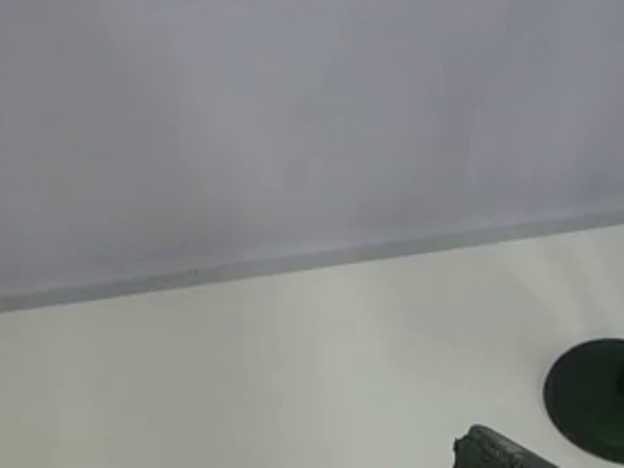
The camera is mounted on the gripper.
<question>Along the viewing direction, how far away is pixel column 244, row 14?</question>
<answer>25.9 in</answer>
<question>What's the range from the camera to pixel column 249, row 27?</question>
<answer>26.2 in</answer>
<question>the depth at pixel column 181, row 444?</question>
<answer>25.2 in</answer>
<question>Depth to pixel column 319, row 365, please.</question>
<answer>27.5 in</answer>
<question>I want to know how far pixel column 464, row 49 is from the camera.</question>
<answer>28.1 in</answer>
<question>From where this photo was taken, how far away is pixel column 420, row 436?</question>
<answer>25.4 in</answer>
